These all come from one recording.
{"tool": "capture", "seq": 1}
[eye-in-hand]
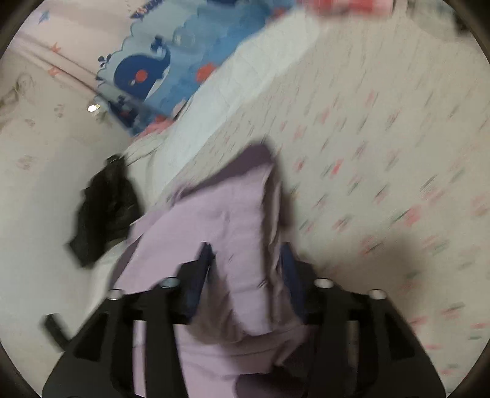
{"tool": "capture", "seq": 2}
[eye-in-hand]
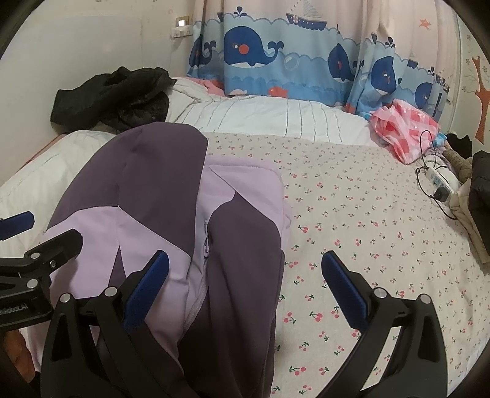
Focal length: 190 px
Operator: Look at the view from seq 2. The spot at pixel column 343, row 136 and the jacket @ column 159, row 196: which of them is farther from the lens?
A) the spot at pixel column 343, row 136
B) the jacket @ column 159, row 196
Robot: A
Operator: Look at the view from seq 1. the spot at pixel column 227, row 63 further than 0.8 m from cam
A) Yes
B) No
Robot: B
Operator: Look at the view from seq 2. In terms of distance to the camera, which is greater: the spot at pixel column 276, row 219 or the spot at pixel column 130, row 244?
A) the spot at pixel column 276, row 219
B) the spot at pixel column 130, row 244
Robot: A
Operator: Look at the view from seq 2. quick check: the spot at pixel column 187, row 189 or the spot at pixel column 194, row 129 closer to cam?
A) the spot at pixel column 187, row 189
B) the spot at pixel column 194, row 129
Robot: A
